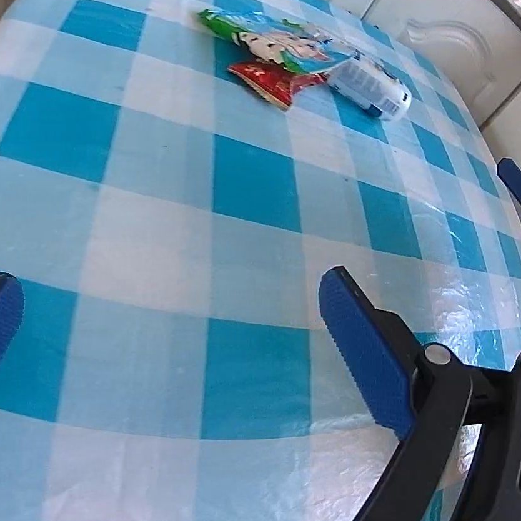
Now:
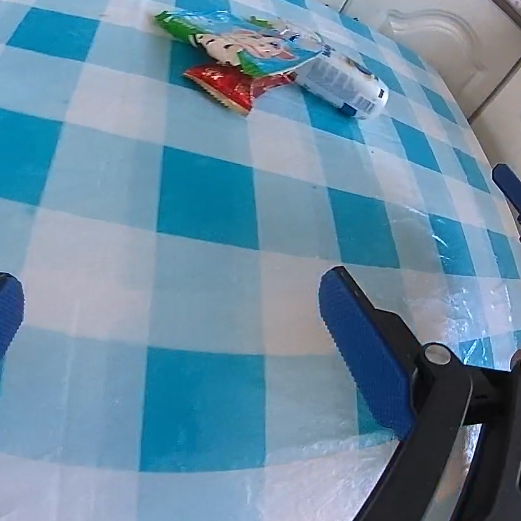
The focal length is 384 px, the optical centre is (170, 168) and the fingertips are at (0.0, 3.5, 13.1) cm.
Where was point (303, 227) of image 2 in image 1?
[338, 215]
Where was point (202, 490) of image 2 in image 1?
[256, 458]
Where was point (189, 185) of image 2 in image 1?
[239, 171]
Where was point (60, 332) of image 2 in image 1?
[126, 303]
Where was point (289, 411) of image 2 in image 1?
[331, 383]
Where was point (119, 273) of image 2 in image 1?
[180, 249]
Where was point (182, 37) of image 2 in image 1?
[225, 34]
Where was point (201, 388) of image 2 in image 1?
[255, 358]
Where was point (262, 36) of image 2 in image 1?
[299, 38]
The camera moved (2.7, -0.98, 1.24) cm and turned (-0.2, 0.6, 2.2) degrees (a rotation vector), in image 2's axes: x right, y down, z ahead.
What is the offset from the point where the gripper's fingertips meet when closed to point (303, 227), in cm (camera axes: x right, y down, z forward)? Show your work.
Match in image 1: (338, 215)
Lens distortion: too large to triangulate
Depth by eye ≈ 21.6 cm
Right of the camera ≈ 7.9 cm
Down from the camera ≈ 3.5 cm
Offset = (right, down, depth) − fingertips = (7.9, 3.5, 21.6) − (0.0, 3.5, 13.1) = (7.9, 0.0, 8.5) cm
Between the fingers? no
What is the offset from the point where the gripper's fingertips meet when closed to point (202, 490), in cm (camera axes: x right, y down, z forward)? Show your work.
Match in image 1: (256, 458)
Lens distortion: too large to triangulate
Depth by eye ≈ 11.6 cm
Right of the camera ≈ 1.3 cm
Down from the camera ≈ 13.3 cm
Offset = (right, down, depth) − fingertips = (1.3, 13.3, 11.6) − (0.0, 3.5, 13.1) = (1.3, 9.8, -1.5) cm
Between the fingers? no
